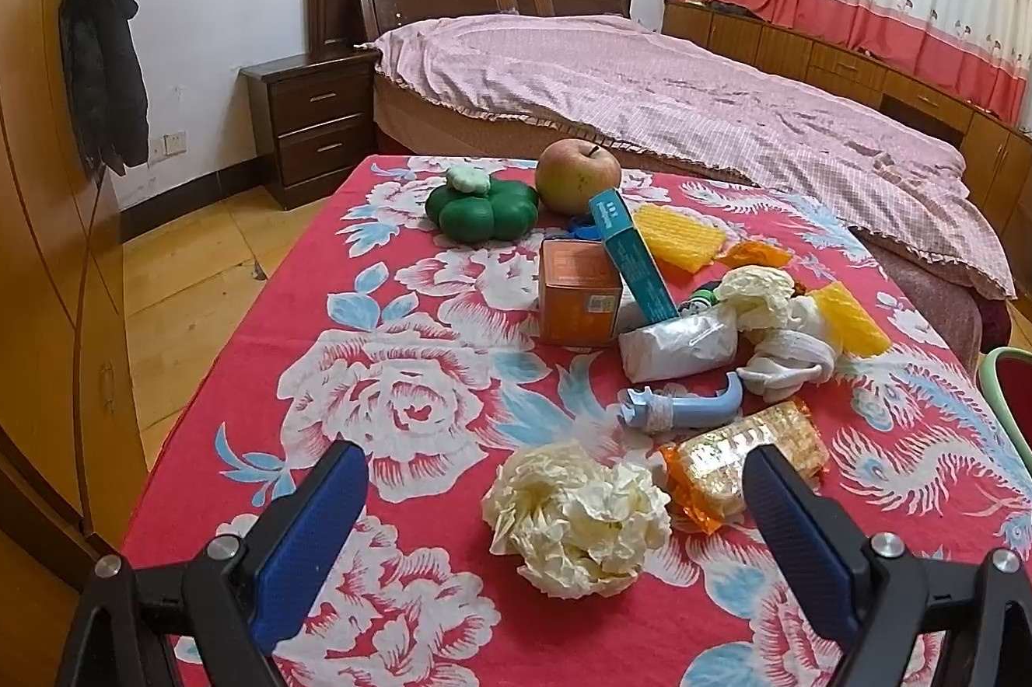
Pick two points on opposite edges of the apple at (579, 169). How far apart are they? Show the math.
True size: about 7.1 cm
Opposite edges: (542, 201), (604, 148)
Size in the image = sqrt((604 - 542)^2 + (201 - 148)^2) = 82 px
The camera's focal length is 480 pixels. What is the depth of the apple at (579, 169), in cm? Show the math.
Depth = focal length * true size / size in the image = 480 * 7.1 / 82 = 41.6 cm
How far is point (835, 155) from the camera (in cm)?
93.2
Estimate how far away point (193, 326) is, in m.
0.994
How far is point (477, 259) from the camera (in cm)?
35.3
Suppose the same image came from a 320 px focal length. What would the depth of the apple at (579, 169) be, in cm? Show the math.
Depth = focal length * true size / size in the image = 320 * 7.1 / 82 = 27.7 cm
